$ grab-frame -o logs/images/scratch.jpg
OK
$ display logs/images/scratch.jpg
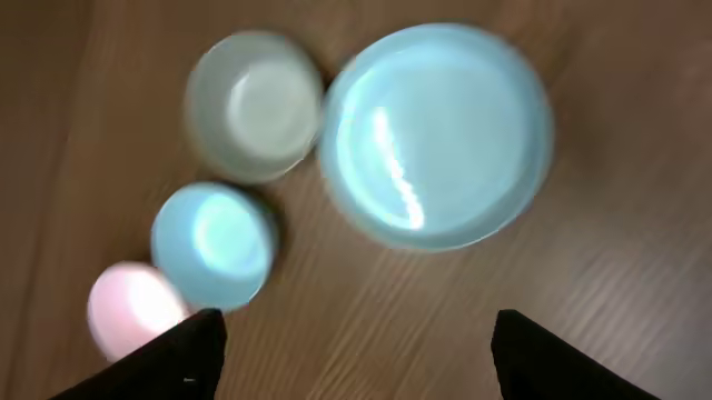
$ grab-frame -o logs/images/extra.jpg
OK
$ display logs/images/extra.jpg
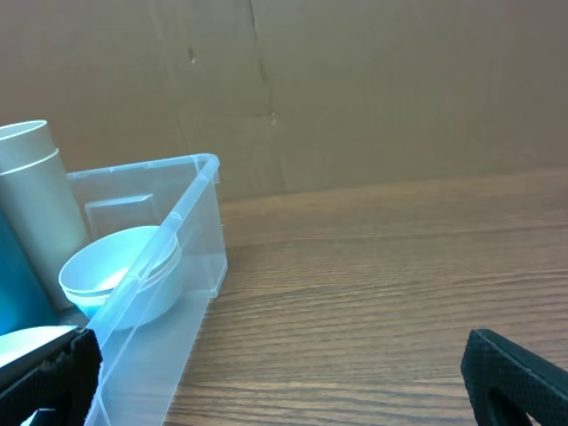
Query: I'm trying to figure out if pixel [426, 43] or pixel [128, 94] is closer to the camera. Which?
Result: Pixel [426, 43]
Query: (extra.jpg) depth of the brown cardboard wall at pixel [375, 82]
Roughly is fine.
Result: About 22 in
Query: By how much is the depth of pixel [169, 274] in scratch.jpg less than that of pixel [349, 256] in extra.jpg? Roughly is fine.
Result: 4 in
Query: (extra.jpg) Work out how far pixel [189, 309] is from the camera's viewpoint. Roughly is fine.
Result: About 14 in
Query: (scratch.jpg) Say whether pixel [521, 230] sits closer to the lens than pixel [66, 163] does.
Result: Yes
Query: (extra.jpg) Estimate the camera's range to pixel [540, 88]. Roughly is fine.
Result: About 21 in
